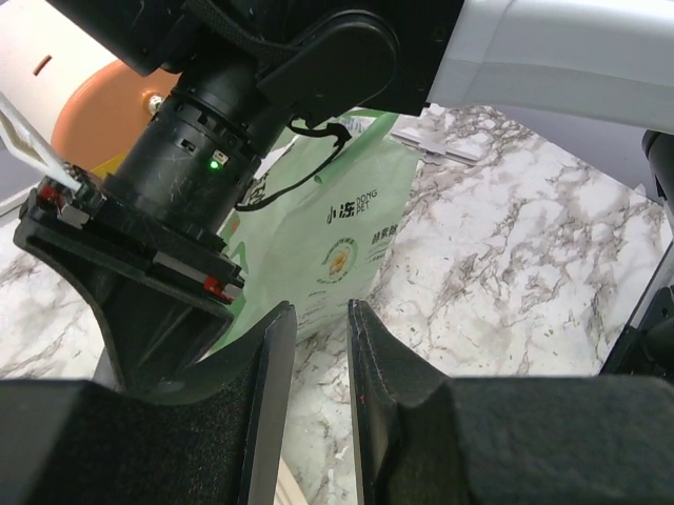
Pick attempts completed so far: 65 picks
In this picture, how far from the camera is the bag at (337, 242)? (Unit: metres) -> From the viewpoint of this photo, the bag at (337, 242) is 0.341 m away.
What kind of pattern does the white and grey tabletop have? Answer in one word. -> Marbled
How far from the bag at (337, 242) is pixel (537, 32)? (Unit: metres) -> A straight line from pixel (537, 32) to the bag at (337, 242) would be 0.211 m long.
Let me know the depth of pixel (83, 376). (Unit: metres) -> Pixel (83, 376) has a depth from the camera of 0.461 m.
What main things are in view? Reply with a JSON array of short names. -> ["robot arm", "gripper fingers", "pale green bag", "orange object", "tabletop"]
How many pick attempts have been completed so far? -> So far, 65 picks have been completed.
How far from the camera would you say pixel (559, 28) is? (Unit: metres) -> Judging by eye, pixel (559, 28) is 0.160 m from the camera.
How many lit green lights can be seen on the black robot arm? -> Just one
